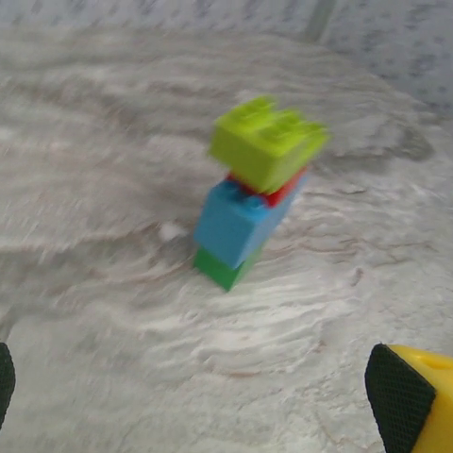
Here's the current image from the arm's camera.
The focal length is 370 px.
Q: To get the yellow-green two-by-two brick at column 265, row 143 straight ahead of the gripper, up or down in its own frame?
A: up
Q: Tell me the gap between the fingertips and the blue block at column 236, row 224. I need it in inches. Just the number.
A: 4.4
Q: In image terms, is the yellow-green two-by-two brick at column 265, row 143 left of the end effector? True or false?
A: false
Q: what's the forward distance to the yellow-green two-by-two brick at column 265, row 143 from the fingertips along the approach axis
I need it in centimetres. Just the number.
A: 7.8
